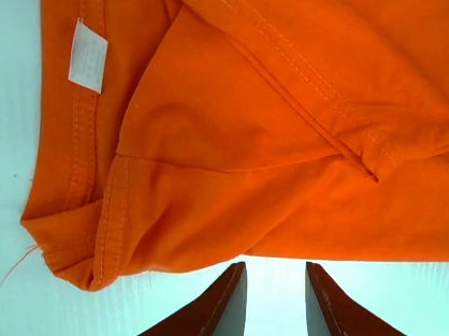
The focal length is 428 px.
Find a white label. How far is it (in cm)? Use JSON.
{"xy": [89, 56], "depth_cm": 19.9}
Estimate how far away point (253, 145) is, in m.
0.236
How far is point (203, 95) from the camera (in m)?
0.223
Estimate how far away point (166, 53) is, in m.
0.210
